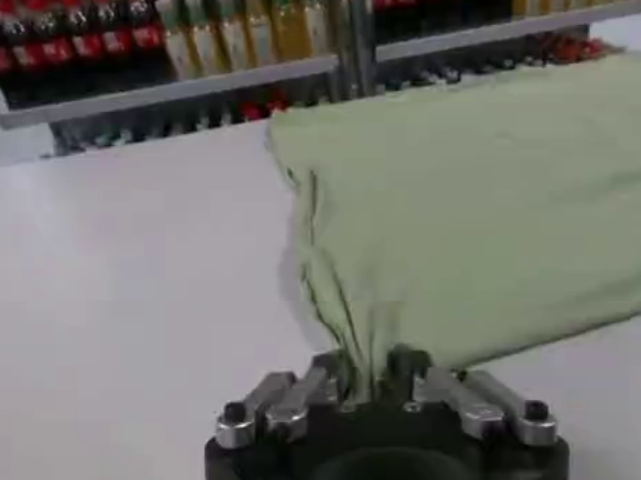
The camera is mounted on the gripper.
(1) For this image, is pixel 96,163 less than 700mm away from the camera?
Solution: Yes
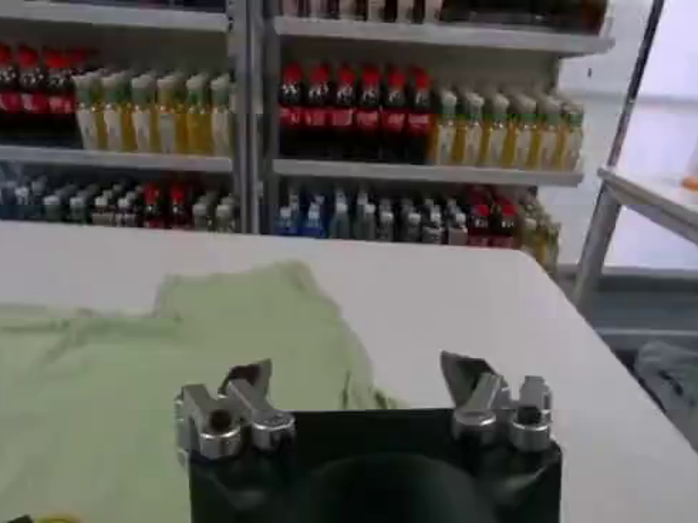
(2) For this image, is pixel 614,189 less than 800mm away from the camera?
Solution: No
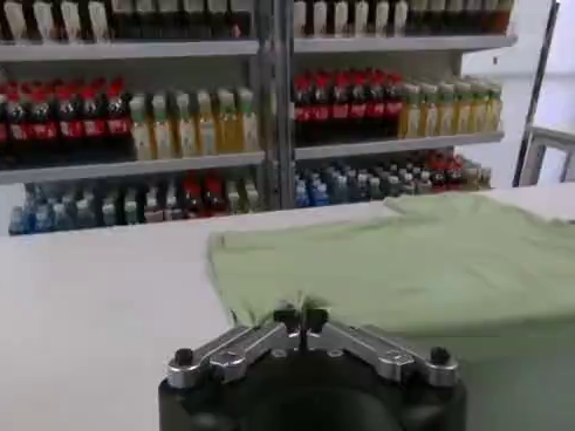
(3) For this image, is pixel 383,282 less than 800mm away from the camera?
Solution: Yes
